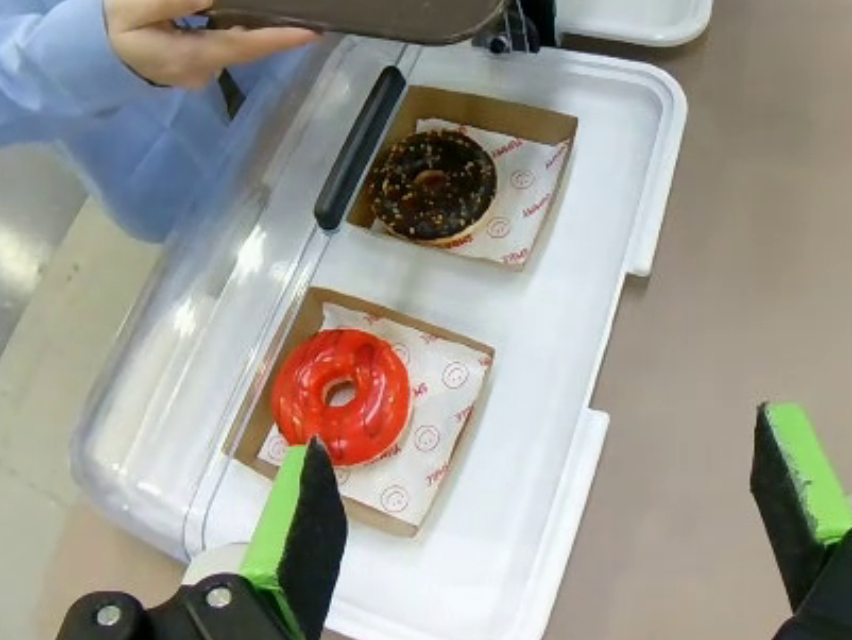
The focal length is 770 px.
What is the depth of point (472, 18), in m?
0.403
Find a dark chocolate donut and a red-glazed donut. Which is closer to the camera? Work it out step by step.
Dark chocolate donut: pixel (436, 177), depth: about 55.9 cm
Red-glazed donut: pixel (360, 428), depth: about 46.0 cm
Comparison: 46.0 < 55.9
Closer: red-glazed donut
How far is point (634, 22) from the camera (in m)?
0.628
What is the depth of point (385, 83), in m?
0.385
